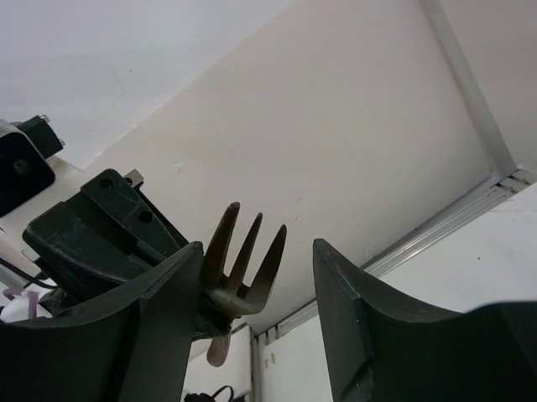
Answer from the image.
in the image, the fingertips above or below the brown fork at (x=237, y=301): above
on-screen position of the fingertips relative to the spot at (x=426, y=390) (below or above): above
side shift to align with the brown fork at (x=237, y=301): left by 0.7 cm
